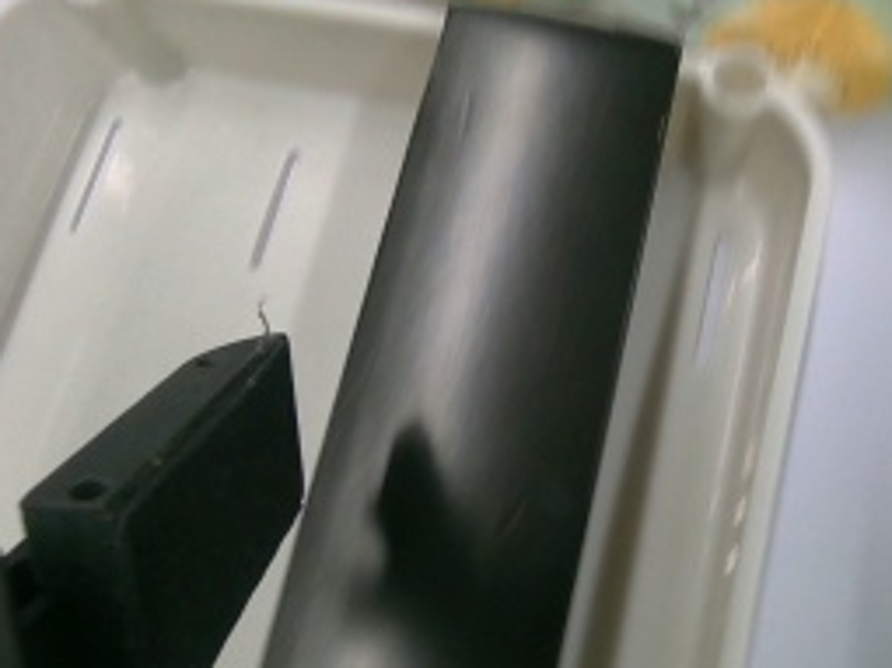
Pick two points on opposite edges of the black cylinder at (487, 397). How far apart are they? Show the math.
Actual size ≈ 4.7 cm
Opposite edges: (346, 366), (602, 423)
Size in pixels = √((602 − 346)² + (423 − 366)²) = 262 px
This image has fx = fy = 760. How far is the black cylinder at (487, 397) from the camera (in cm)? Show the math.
Distance from the camera = focal length × actual size / size in pixels = 760 × 4.7 / 262 = 13.6 cm
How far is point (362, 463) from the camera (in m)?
0.13
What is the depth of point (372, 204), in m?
0.20
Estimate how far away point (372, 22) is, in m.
0.18
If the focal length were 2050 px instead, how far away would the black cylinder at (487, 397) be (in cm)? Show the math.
Distance from the camera = focal length × actual size / size in pixels = 2050 × 4.7 / 262 = 36.8 cm
